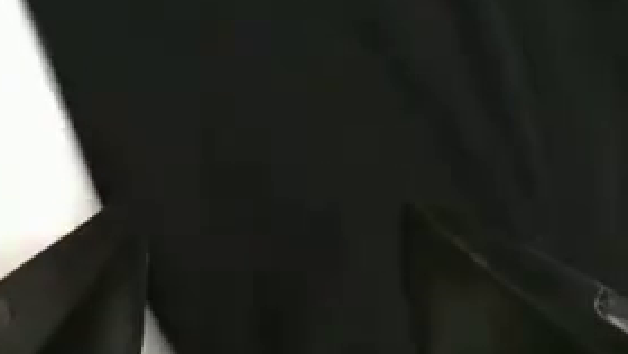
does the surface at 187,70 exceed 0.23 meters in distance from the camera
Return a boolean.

false

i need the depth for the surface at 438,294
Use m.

0.096 meters

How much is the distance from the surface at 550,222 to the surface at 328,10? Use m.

0.097 meters

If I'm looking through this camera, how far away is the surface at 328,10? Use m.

0.195 meters

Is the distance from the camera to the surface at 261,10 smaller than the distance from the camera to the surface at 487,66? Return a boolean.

true

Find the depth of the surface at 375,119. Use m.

0.206 meters

